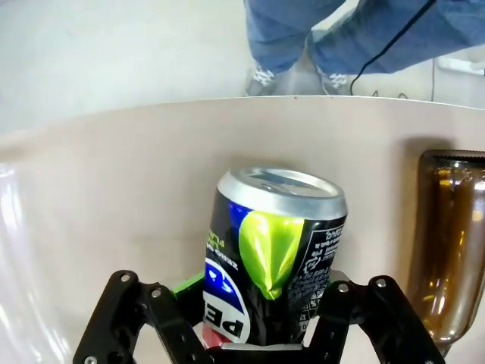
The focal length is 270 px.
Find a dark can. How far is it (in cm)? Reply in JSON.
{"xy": [278, 218], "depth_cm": 8.6}
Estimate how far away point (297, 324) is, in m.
0.094
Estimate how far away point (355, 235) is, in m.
0.149
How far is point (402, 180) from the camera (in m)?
0.143
